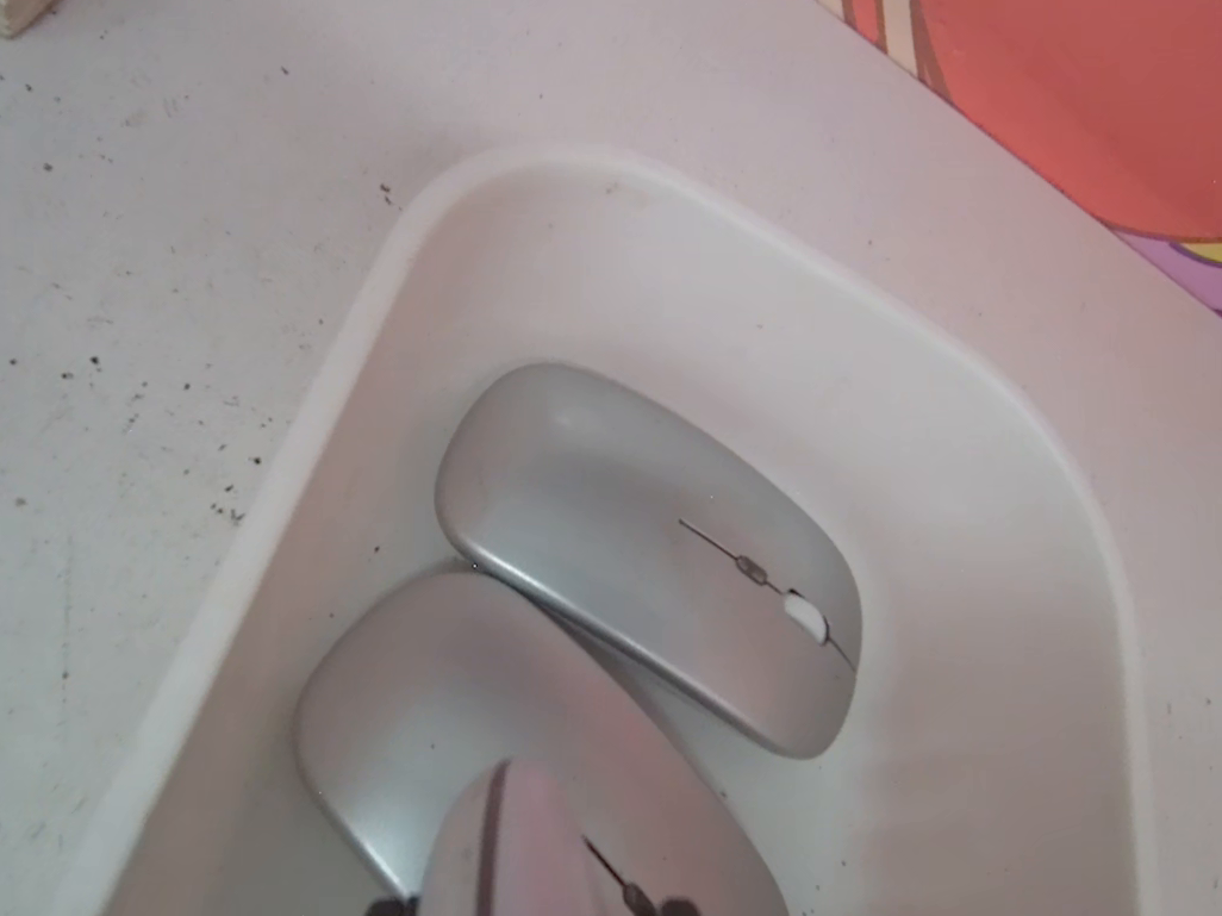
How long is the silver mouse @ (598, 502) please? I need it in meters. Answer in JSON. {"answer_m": 0.113}
